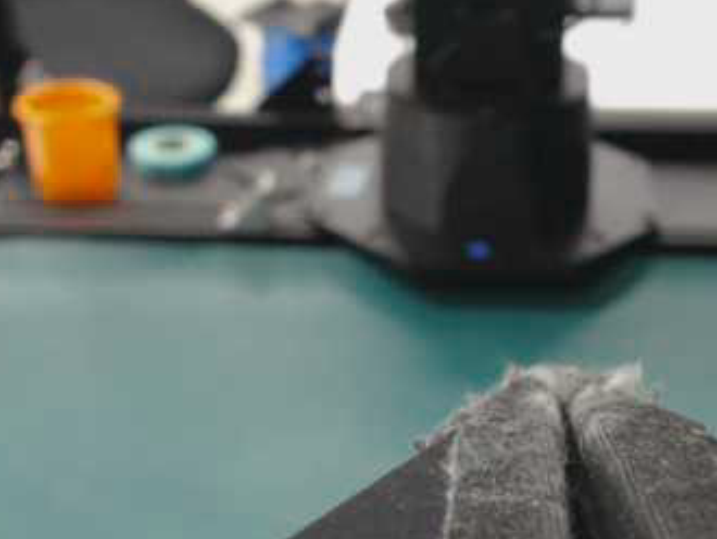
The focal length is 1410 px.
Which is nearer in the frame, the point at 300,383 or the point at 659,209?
the point at 300,383

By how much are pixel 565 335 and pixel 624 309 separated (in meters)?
0.04

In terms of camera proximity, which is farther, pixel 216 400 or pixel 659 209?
pixel 659 209

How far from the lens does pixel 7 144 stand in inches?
34.47

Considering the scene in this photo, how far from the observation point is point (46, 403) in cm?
65.9

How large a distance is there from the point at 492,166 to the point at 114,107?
22.9cm

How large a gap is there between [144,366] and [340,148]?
21.3cm

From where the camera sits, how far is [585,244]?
0.74 meters

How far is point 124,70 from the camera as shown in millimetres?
1339

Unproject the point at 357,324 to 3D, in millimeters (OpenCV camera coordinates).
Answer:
(-1, 28, 724)

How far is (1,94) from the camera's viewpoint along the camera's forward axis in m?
0.91

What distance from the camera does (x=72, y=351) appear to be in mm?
699

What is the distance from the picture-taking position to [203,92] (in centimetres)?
132.2

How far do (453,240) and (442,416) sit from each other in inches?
4.90

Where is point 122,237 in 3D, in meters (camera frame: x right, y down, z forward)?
(-0.130, -0.017, 0.797)

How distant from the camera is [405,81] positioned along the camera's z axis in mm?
724

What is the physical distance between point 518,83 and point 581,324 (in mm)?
129

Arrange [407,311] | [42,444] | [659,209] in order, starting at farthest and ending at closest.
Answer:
[659,209]
[407,311]
[42,444]

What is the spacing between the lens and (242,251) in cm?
79.1

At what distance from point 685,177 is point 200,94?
57.8cm

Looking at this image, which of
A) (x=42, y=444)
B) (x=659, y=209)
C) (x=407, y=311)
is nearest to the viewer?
(x=42, y=444)

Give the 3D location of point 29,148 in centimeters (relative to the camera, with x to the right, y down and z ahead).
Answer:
(-19.8, -7.2, 87.3)

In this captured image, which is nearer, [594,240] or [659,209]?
[594,240]
